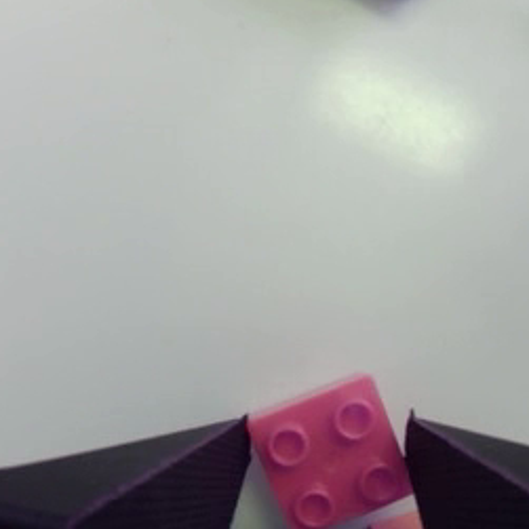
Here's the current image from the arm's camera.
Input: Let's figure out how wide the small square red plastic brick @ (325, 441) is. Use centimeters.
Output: Just about 3.0 cm.
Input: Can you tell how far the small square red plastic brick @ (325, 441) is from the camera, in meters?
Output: It's roughly 0.104 m from the lens.
